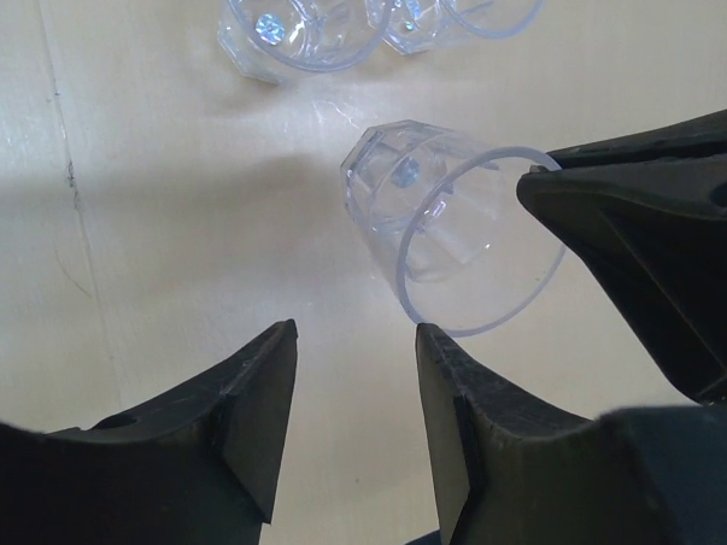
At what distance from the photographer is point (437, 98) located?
270 millimetres

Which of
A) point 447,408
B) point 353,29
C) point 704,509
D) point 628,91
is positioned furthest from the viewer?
point 628,91

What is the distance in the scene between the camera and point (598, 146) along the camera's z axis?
0.416 feet

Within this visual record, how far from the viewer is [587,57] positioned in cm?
31.2

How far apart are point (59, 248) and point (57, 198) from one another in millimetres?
22

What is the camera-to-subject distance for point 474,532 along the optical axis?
0.244 feet

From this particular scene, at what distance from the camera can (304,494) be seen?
0.914 ft

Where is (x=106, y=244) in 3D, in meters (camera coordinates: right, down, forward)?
(-0.115, -0.013, 0.213)

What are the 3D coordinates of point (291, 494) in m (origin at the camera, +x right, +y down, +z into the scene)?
(-0.043, 0.131, 0.275)

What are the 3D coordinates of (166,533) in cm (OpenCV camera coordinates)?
(-2.8, 3.7, 6.6)

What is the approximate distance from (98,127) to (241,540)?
0.184m

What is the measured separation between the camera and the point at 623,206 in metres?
0.112

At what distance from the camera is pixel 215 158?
0.226m

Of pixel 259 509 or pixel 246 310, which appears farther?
pixel 246 310

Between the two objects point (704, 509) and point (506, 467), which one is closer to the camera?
point (704, 509)

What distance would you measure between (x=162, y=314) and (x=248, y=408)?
15.0 centimetres

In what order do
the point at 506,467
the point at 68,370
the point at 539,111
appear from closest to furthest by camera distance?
the point at 506,467
the point at 68,370
the point at 539,111

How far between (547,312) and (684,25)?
0.237m

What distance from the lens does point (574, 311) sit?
1.145ft

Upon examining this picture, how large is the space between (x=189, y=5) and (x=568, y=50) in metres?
0.231

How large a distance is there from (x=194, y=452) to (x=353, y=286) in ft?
0.659

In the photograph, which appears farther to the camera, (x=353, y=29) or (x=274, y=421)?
(x=353, y=29)

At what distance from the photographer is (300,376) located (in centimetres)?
26.4
